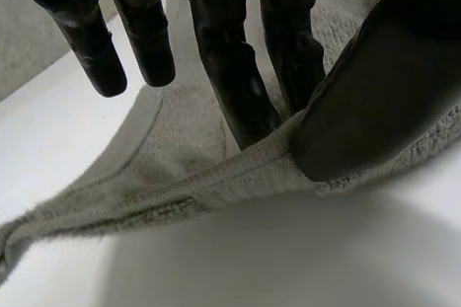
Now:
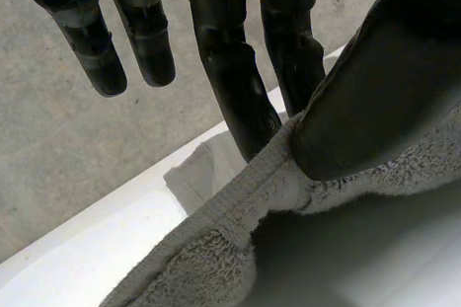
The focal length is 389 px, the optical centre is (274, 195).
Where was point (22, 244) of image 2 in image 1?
out of view
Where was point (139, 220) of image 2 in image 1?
[23, 126]
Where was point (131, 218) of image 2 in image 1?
[16, 125]
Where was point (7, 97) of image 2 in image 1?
out of view
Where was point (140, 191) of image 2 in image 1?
[30, 97]
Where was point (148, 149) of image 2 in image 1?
[36, 51]
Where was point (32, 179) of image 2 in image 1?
out of view
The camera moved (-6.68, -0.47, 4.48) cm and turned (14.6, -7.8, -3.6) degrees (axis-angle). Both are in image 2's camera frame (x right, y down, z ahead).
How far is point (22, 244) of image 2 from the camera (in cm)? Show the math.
In image 1: out of view, so can't triangulate
Estimated depth: about 58.7 cm
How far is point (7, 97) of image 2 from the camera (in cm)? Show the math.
In image 1: out of view, so can't triangulate
Estimated depth: about 54.1 cm
